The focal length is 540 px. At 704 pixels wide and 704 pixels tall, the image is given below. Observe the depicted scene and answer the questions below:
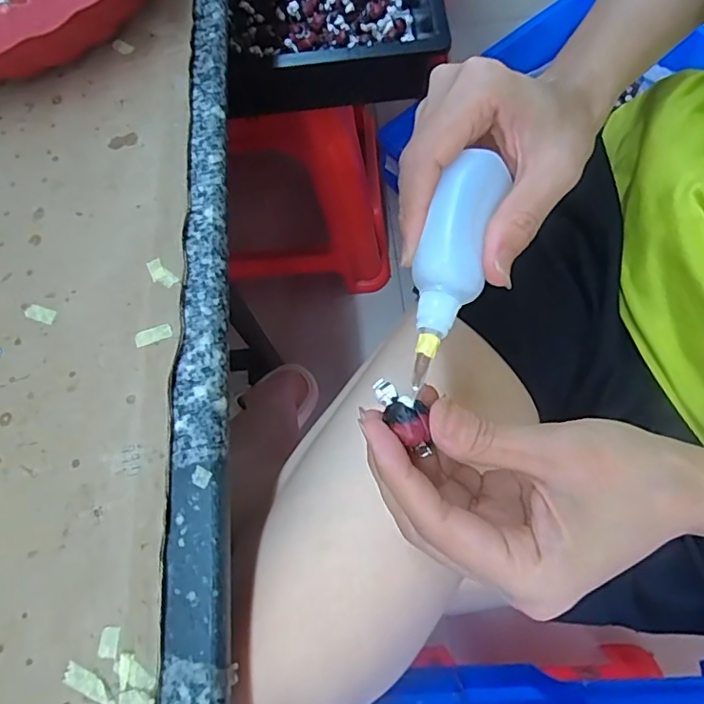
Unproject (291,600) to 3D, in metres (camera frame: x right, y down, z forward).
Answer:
(-0.030, 0.121, 0.280)

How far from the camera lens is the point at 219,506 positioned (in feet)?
0.848

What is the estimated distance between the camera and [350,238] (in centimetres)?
94.2

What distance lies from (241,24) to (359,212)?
36.7 cm

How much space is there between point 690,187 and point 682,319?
7.6 centimetres

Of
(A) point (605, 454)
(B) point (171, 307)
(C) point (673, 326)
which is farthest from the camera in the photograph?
(C) point (673, 326)

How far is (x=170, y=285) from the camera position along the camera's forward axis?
28.4 centimetres

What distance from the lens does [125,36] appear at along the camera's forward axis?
333mm

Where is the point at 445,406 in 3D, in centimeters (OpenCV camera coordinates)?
(3.6, 2.0, 21.3)

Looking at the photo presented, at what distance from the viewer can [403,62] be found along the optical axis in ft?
1.782

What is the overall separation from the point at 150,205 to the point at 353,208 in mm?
636

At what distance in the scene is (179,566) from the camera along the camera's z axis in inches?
9.89

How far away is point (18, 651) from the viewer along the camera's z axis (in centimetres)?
23.8

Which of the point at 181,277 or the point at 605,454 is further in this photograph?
the point at 181,277

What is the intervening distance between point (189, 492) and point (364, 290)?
83.7 centimetres

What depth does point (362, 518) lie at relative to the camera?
290 mm

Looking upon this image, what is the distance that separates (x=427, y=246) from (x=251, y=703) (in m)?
0.231

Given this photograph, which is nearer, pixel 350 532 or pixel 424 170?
pixel 424 170

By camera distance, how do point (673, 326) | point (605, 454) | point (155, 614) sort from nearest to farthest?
point (605, 454), point (155, 614), point (673, 326)

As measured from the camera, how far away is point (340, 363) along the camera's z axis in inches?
40.51

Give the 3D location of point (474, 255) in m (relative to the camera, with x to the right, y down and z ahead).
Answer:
(0.050, -0.040, 0.216)

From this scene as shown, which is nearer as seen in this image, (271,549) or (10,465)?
(10,465)

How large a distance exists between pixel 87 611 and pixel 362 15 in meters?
0.656
